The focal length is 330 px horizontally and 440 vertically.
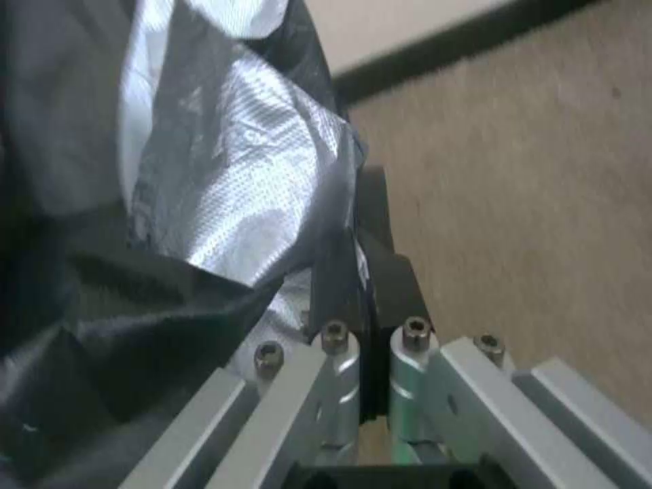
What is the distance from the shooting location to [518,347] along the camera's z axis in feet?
1.18

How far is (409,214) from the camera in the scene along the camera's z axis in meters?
0.45

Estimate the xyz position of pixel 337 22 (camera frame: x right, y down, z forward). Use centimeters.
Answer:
(1.6, -25.3, 49.8)

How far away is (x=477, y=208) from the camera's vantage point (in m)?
0.43

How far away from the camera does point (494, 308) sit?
383 millimetres

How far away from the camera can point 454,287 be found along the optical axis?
40.2cm

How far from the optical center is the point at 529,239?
405mm

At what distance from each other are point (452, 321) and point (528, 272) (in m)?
0.10

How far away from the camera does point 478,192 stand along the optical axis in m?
0.44

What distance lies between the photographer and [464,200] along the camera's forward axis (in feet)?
1.46

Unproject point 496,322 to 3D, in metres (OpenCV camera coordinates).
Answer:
(0.193, 0.068, 0.376)

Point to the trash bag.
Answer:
(224, 197)
